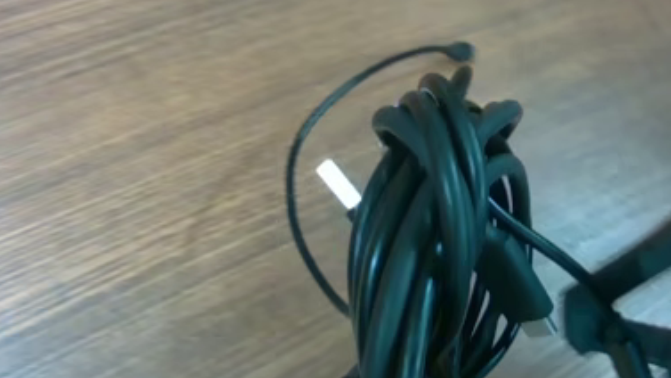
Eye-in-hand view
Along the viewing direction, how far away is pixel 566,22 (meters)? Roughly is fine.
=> 0.34 m.
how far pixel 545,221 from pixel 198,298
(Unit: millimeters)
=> 176 mm.
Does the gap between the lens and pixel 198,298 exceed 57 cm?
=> No.
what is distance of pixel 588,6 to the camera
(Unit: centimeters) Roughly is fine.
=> 35 cm.
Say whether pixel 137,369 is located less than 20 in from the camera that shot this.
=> Yes.
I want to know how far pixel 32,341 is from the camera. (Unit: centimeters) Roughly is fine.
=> 24 cm.
